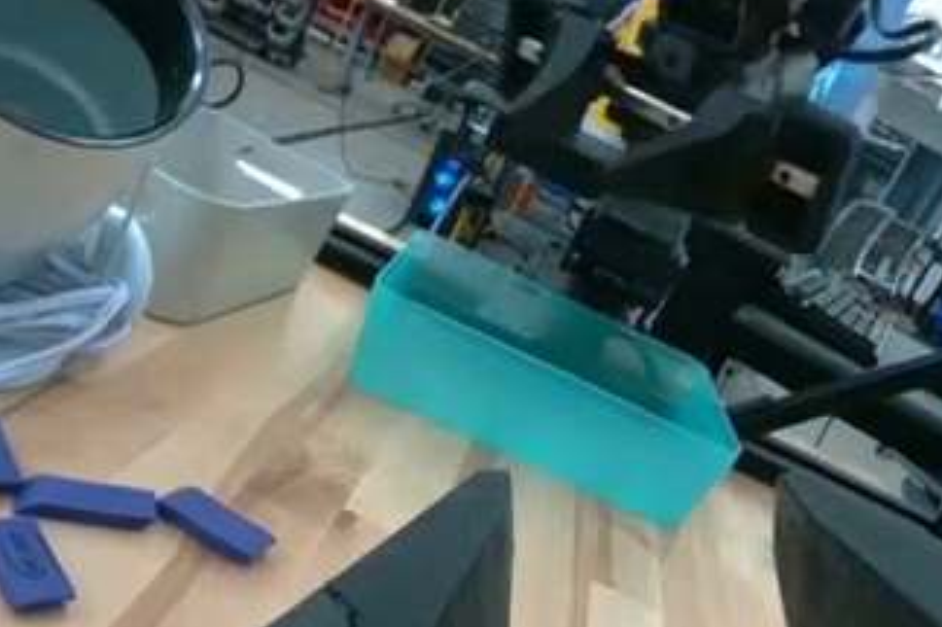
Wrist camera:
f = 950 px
- Say whether the arm needs to shift left or right to align with the small blue-purple block @ (56, 497).
- Looks like left.
- To line the hand up with the small blue block @ (191, 508), how far left or right, and how far up or down?
- Translate 5.9 inches to the left and 4.9 inches down.
- would 14 inches of forward travel leave the gripper short of the small blue-purple block @ (56, 497)
- no
- What's the approach distance from the fingertips to the small blue block @ (191, 508)?
- 8.5 inches ahead.
